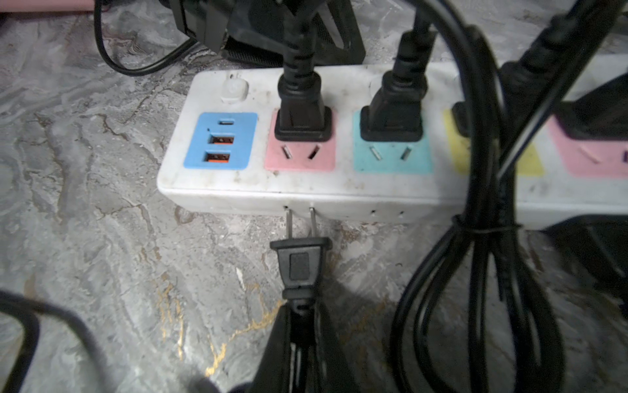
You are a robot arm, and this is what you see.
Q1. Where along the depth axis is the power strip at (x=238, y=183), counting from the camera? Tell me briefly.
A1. 10.4 centimeters or so.

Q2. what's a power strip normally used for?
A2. powering several devices from one outlet

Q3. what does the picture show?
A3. A black two-prong plug is held up to the side of a white power strip that already has several black plugs in it.

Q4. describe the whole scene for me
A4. A white power strip with blue, pink, teal and yellow patches lies on a grey marbled surface, with several black plugs in its top. A black two-prong plug is lined up with slots on its near side, held by what looks like a dark gripper at the bottom edge. A tied bundle of black cable hangs in front on the right.

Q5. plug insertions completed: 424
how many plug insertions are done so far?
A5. 424 insertions

